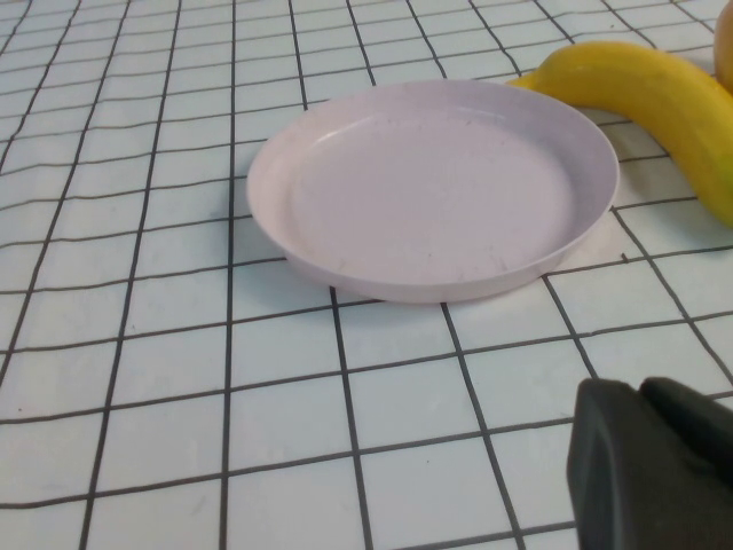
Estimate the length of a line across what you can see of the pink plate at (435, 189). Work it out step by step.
True span ≈ 18.1 cm
Edges: (246, 191), (615, 191)
Apparent span = 615 - 246 = 369 px
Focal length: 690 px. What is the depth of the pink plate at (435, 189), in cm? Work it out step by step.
Distance from the camera = focal length * true span / apparent span = 690 * 18.1 / 369 = 33.8 cm
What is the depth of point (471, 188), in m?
0.37
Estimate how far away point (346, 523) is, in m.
0.23
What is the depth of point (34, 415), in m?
0.28
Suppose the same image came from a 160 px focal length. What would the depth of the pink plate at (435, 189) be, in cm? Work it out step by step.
Distance from the camera = focal length * true span / apparent span = 160 * 18.1 / 369 = 7.8 cm
